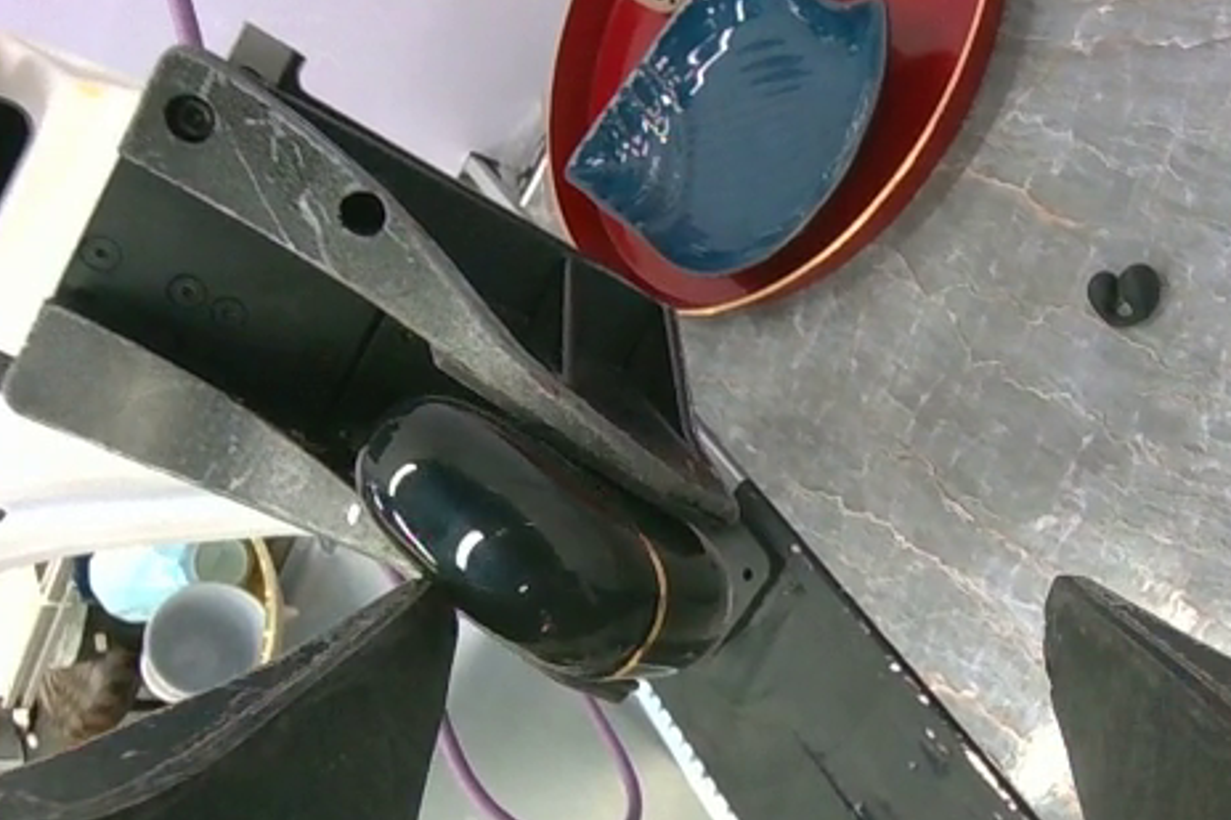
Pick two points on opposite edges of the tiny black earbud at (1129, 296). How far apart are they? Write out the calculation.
Physical size ~ 2.4 cm
Opposite edges: (1092, 304), (1159, 290)
Size in pixels = sqrt((1159 - 1092)**2 + (304 - 290)**2) = 68 px
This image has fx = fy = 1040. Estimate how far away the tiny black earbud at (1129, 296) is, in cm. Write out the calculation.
Depth = focal length * physical size / size in pixels = 1040 * 2.4 / 68 = 36.7 cm
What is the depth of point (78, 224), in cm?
19.0
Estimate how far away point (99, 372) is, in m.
0.178
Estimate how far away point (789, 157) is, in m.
0.495
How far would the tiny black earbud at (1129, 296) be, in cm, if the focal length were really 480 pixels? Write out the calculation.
Depth = focal length * physical size / size in pixels = 480 * 2.4 / 68 = 16.9 cm
